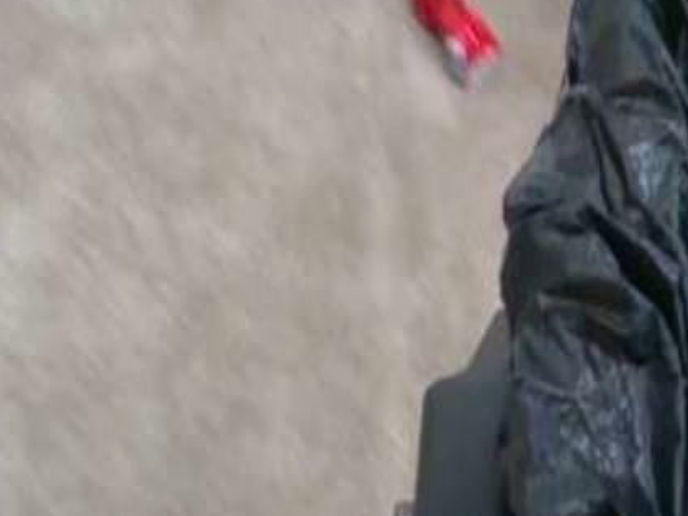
So which is further, the spot at pixel (15, 446) or the spot at pixel (592, 479)?
Answer:
The spot at pixel (15, 446).
How far are the spot at pixel (15, 446) and the spot at pixel (169, 472) from each other in cm?
Answer:
9.2 cm.
Give me the depth of the spot at pixel (5, 343). Report lengths in cm.
Answer:
57.2 cm.
